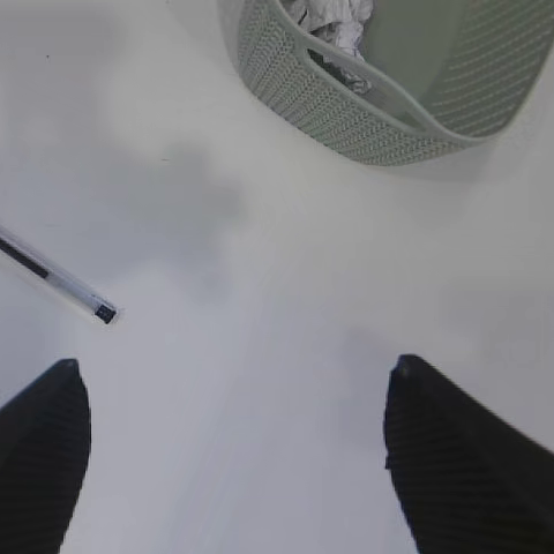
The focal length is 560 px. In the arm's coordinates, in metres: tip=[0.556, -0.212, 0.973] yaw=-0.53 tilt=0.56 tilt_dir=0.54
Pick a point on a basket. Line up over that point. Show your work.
Basket: at (453, 66)
Where the gripper would land: (127, 324)
Error right in the picture ≈ 0.214 m
Error up in the picture ≈ 0.165 m
Picture right, in the arm's axes = (cos(yaw), sin(yaw)) = (cos(-0.53), sin(-0.53)) = (0.863, -0.506)
Picture up, in the arm's axes = (-sin(yaw), cos(yaw)) = (0.506, 0.863)
Move = error right × picture right + error up × picture up = 0.214 × (0.863, -0.506) + 0.165 × (0.506, 0.863) = (0.268, 0.034) m
Target = tip + move = (0.556, -0.212) + (0.268, 0.034) = (0.824, -0.178) m
Distance to move = √(0.268² + 0.034²) = 0.270 m
Lined up before the move (within 0.02 m)? 0.270 ≥ 0.02, so no
